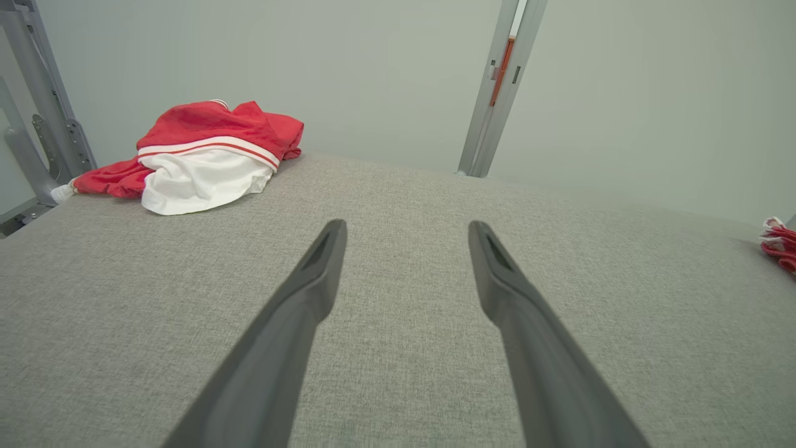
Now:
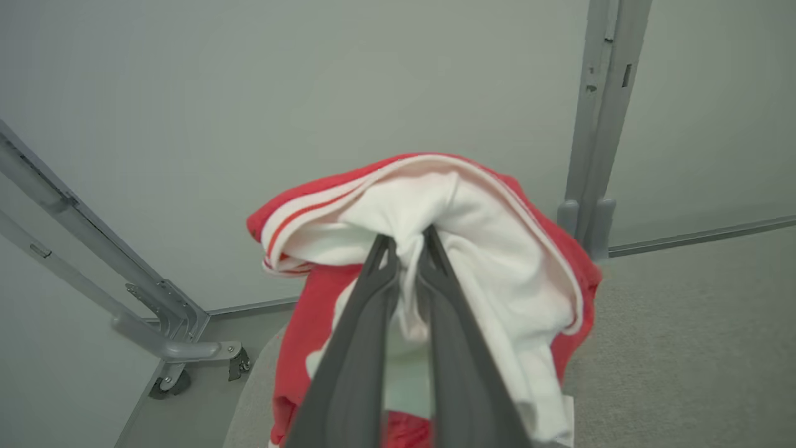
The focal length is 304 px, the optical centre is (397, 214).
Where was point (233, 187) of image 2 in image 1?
[184, 44]
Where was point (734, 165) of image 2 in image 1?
[574, 170]
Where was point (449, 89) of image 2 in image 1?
[389, 26]
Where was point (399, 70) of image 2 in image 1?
out of view
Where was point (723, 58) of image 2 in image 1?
[574, 77]
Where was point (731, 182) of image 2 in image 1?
[571, 185]
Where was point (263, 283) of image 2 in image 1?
hidden
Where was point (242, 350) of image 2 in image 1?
hidden
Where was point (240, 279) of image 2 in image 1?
hidden
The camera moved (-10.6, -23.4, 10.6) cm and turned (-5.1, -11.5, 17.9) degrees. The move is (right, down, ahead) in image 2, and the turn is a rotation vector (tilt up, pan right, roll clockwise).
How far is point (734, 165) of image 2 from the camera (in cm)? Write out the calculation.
In image 1: (574, 170)
Lens distortion: too large to triangulate
Depth by eye ~ 53.2 cm
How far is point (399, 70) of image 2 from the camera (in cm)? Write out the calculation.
In image 1: out of view, so can't triangulate
Depth by eye ~ 45.6 cm
